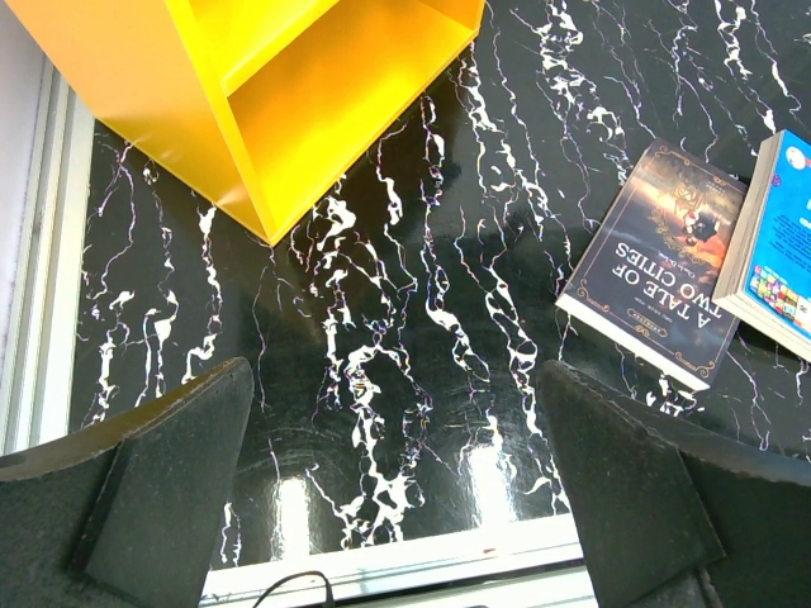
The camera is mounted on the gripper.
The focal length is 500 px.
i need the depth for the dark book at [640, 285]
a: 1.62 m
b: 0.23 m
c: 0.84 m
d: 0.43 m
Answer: d
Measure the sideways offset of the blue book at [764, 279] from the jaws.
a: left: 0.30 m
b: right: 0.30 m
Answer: b
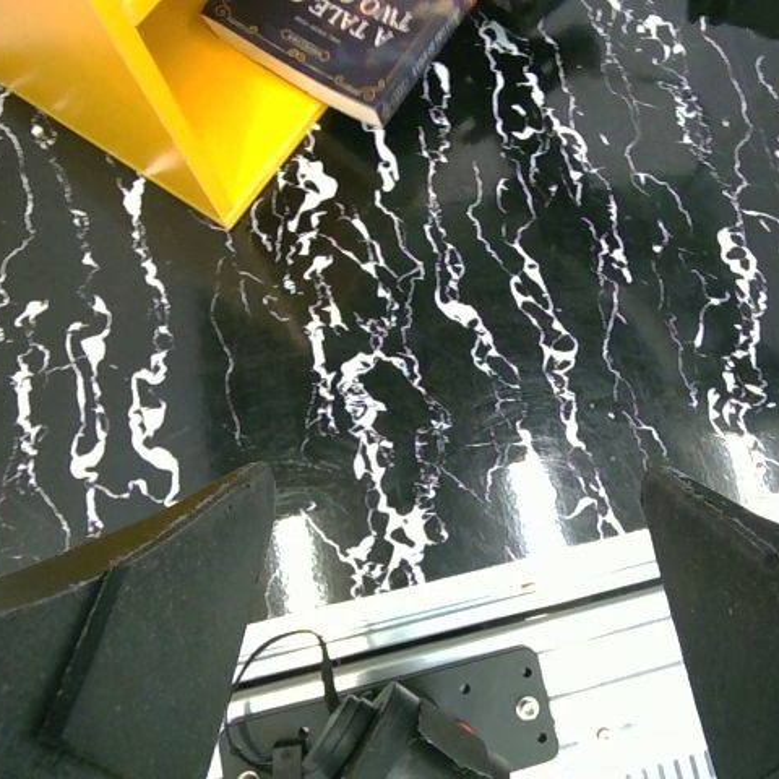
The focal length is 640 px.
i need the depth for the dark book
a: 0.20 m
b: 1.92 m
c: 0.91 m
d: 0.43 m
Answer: d
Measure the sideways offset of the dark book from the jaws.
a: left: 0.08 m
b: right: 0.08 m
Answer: a
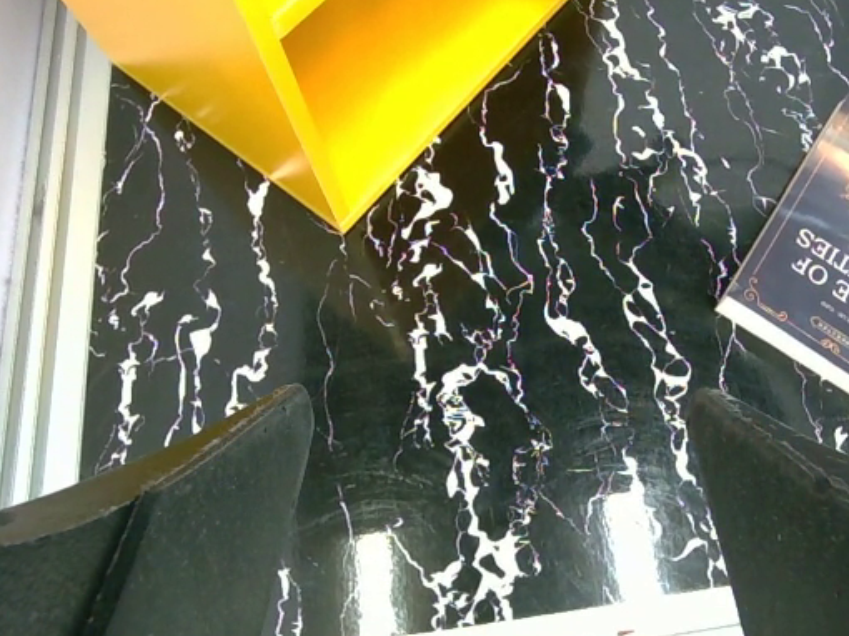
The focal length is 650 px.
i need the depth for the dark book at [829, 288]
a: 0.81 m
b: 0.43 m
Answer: b
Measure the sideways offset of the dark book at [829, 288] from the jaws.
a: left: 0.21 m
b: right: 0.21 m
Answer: b
